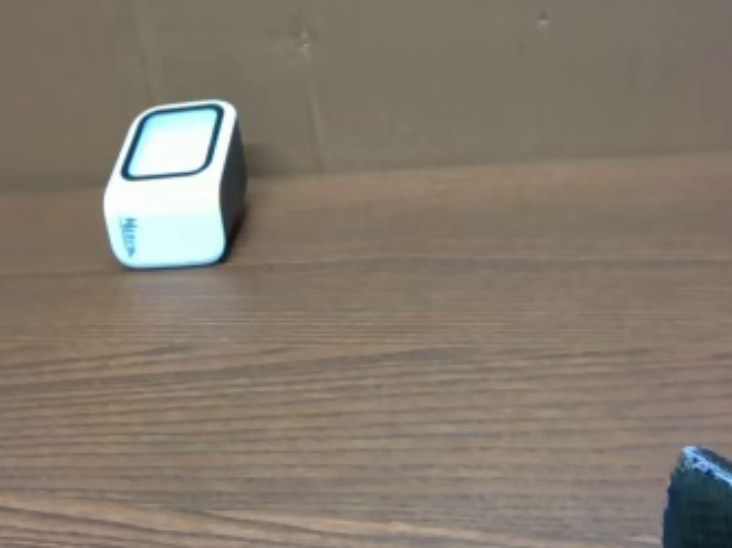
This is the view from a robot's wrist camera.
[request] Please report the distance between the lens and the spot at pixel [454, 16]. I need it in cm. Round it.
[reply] Roughly 56 centimeters.
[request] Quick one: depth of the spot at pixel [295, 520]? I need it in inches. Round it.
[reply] Maybe 13 inches.
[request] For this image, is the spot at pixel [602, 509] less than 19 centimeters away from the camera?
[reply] No
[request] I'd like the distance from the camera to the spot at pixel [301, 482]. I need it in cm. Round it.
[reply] It's about 34 centimeters away.
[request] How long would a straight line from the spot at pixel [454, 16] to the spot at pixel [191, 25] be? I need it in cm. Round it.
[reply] 23 centimeters
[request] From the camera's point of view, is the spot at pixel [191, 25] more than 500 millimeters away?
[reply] Yes
